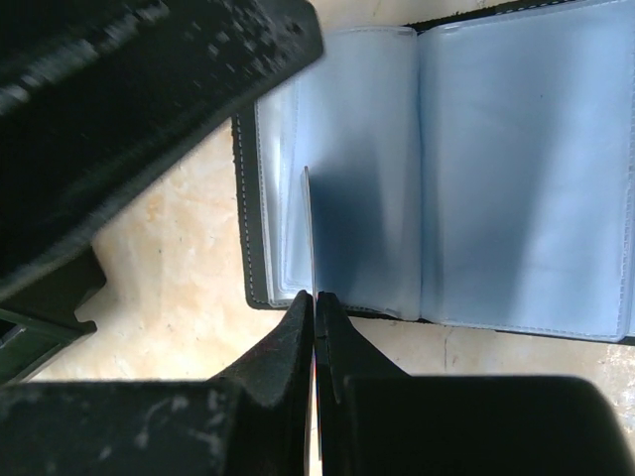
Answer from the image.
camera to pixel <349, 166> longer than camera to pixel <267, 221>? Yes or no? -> no
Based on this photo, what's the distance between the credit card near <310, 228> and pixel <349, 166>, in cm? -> about 2.8 cm
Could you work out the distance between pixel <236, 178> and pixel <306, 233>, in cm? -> about 4.0 cm
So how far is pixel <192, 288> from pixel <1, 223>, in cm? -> about 14.5 cm
